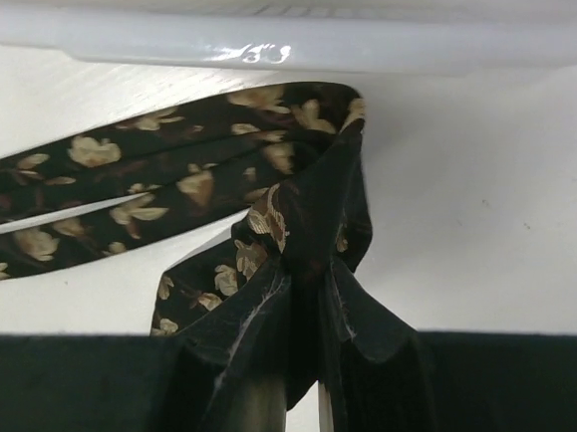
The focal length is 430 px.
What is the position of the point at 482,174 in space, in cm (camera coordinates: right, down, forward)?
(11.6, -2.5, 24.9)

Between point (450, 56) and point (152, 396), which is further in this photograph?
point (450, 56)

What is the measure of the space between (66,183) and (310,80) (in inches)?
6.41

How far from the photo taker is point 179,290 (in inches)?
11.09

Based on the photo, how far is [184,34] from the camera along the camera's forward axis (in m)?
0.152

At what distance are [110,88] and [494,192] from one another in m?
0.238

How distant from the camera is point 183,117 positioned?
25.2 centimetres

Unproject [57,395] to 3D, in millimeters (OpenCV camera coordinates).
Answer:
(-16, 13, 31)

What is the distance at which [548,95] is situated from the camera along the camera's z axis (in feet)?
0.765

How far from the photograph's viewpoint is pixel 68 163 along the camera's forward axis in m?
0.270

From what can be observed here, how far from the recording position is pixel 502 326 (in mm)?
272

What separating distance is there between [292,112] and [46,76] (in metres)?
0.151

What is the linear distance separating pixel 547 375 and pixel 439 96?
0.769 ft

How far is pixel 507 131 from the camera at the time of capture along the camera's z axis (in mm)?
241

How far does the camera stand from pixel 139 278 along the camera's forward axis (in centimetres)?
29.1

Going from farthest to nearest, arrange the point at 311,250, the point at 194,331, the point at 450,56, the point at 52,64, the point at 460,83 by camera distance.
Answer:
1. the point at 52,64
2. the point at 460,83
3. the point at 450,56
4. the point at 311,250
5. the point at 194,331

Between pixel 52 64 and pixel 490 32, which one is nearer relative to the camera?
pixel 490 32

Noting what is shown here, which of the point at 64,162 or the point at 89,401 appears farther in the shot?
the point at 64,162

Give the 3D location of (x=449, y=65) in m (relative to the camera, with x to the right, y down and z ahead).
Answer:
(0.058, -0.054, 0.150)

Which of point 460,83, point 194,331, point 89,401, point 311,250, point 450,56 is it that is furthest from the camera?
point 460,83

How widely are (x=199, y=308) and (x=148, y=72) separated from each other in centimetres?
14.9

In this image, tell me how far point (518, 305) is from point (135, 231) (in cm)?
24.6

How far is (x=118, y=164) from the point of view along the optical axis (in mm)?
265
